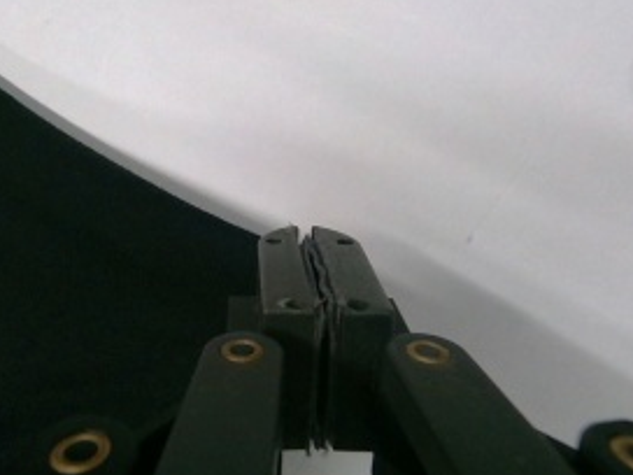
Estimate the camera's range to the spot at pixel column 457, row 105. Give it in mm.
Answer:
160 millimetres.
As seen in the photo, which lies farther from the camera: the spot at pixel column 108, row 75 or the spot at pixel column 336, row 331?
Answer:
The spot at pixel column 108, row 75.
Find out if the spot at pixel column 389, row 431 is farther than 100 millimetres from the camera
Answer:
No.
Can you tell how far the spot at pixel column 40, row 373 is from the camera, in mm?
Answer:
158 millimetres.
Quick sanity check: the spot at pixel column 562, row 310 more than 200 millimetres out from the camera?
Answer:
No.
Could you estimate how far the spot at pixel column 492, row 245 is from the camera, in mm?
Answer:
143 millimetres.
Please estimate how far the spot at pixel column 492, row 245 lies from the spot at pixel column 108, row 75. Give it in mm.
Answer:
148 millimetres.
